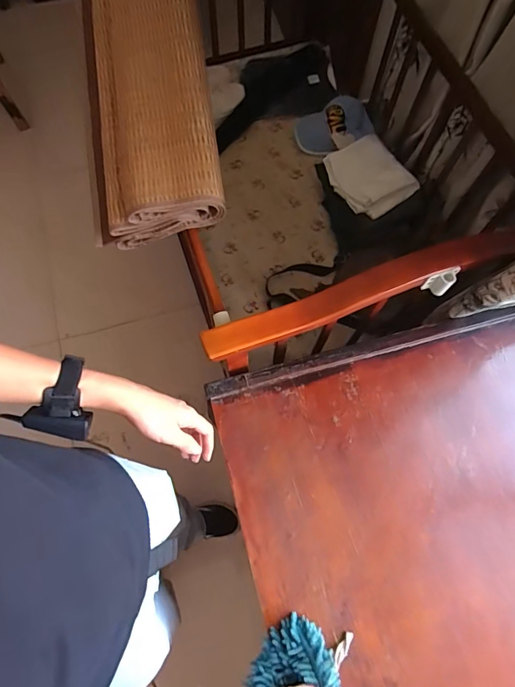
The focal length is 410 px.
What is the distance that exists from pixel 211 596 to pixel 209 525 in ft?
0.88

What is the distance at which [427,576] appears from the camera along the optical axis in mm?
622

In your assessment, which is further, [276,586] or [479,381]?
[479,381]

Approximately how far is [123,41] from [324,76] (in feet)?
2.48

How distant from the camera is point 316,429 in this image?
700mm

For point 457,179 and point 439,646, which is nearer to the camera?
point 439,646

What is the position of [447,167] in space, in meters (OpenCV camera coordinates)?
(0.490, -0.454, 1.069)

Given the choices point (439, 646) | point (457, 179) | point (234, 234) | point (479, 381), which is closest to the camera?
point (439, 646)

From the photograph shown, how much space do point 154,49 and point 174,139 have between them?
23.0 cm

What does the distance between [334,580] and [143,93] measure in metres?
0.91

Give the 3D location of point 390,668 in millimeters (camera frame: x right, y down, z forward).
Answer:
(188, 461, 584)

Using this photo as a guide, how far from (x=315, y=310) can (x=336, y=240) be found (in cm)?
65.7

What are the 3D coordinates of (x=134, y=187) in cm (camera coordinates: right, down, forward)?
(-21.4, -26.9, 72.2)

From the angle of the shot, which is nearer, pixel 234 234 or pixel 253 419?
pixel 253 419

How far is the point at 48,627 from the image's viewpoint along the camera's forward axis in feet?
1.10

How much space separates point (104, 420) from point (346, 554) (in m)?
0.95

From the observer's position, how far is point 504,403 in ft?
2.37

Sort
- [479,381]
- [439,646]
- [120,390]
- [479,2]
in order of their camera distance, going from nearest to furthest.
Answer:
[120,390], [439,646], [479,381], [479,2]

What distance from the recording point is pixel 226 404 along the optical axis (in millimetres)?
714

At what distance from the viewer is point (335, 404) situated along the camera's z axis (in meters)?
0.71

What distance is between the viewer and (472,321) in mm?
764

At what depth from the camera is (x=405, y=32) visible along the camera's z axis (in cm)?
106.4

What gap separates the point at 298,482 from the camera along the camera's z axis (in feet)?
2.22
